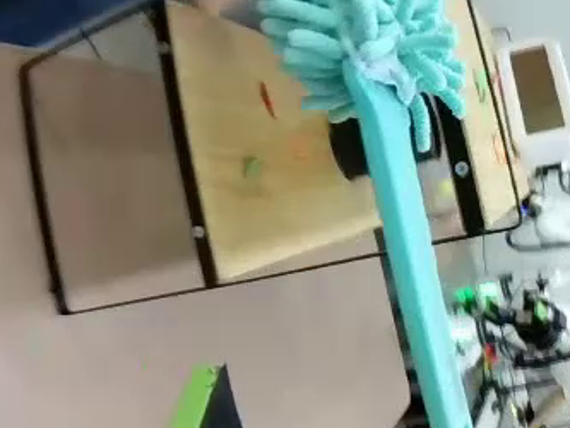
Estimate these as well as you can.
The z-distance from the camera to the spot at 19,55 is 48.8 centimeters.
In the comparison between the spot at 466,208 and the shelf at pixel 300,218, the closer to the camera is the spot at 466,208.
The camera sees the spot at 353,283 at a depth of 105.1 centimeters.
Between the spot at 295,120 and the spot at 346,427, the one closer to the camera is the spot at 295,120.
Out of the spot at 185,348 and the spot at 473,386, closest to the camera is the spot at 185,348.
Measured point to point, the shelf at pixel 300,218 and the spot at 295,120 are 9.6 centimeters apart.
